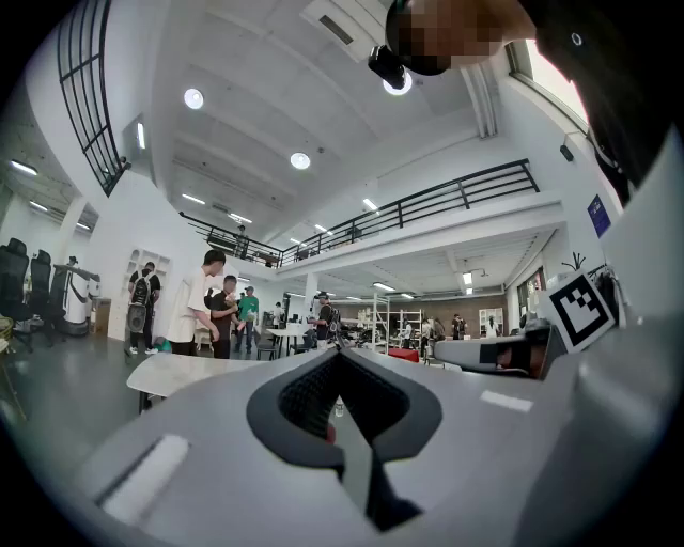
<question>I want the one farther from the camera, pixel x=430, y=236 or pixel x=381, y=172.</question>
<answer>The farther one is pixel x=381, y=172.</answer>
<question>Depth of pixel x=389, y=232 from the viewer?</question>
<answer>299 cm or so.</answer>
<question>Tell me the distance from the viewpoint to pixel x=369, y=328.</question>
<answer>Somewhere near 328 cm.</answer>
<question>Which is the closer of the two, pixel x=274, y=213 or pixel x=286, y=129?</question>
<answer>Pixel x=286, y=129.</answer>
